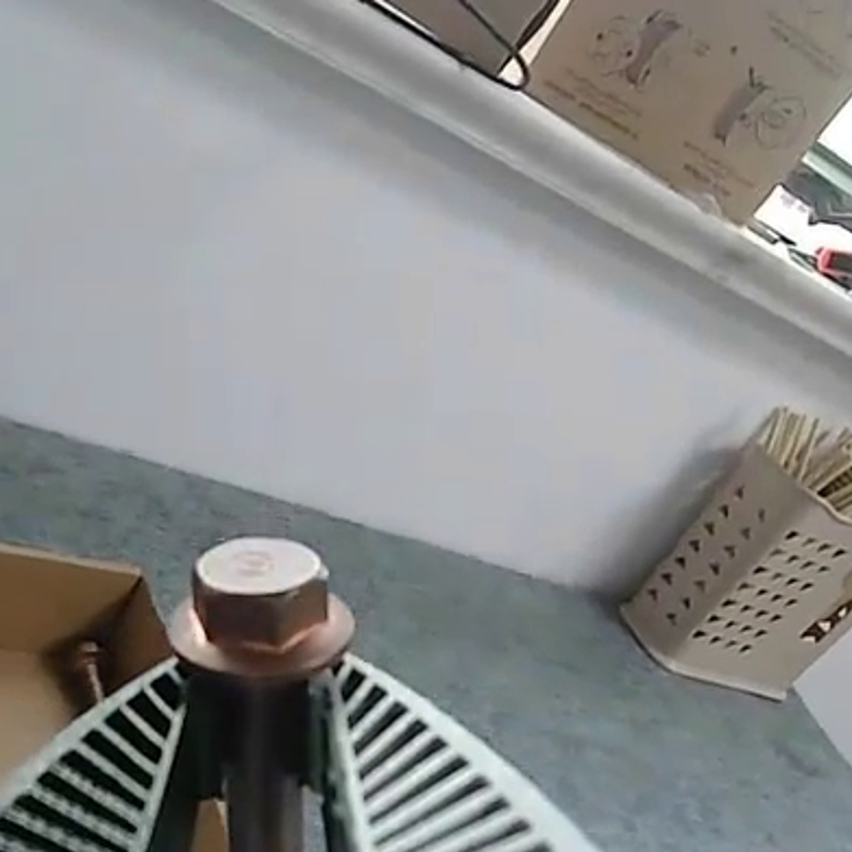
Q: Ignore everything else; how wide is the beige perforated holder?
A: Best guess: 5.4 in.
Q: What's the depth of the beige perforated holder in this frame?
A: That's 25.9 in.
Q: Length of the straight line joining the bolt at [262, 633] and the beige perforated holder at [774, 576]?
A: approx 25.2 in
